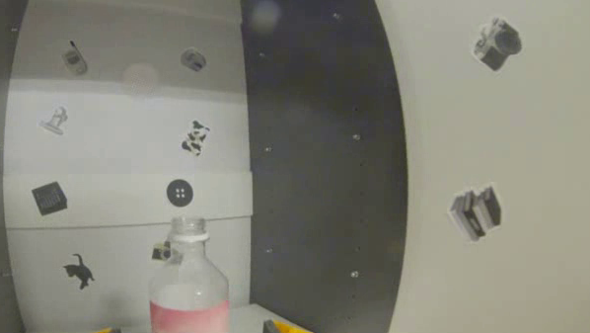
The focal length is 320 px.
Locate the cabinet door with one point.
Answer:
(520, 146)

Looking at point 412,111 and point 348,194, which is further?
point 348,194

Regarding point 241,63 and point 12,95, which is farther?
point 241,63

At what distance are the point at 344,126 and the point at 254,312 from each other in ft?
1.143

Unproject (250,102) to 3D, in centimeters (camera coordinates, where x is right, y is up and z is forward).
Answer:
(-7.1, 12.1, 51.3)

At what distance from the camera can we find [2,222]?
24.1 centimetres

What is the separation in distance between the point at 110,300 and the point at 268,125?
375 mm

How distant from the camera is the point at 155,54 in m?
0.417

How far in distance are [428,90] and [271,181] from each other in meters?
0.280

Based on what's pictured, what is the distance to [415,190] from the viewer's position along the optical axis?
0.924 feet

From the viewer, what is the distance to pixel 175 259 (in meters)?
0.214

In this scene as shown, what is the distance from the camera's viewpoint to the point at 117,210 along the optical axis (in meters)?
0.364

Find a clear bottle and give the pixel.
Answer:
(188, 324)

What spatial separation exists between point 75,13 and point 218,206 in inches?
16.10

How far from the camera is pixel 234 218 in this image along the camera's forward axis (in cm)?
48.6

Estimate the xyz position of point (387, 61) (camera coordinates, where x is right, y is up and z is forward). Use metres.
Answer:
(0.102, 0.118, 0.302)

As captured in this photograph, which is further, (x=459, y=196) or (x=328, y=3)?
(x=328, y=3)

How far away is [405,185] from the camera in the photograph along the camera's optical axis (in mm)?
295

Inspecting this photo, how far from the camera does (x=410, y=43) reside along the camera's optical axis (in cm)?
27.3
